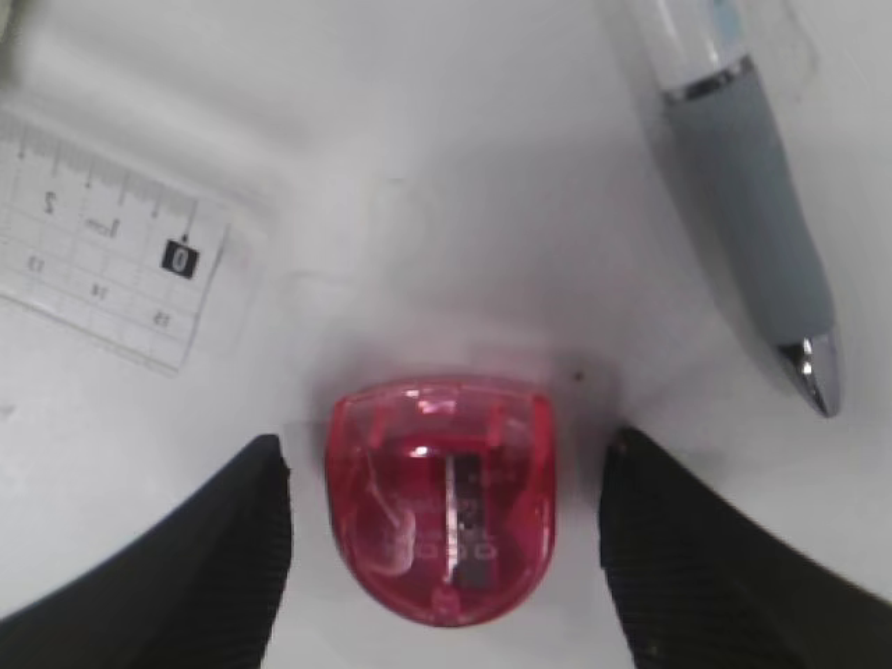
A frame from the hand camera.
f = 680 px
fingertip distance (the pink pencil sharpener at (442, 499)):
1.3 cm
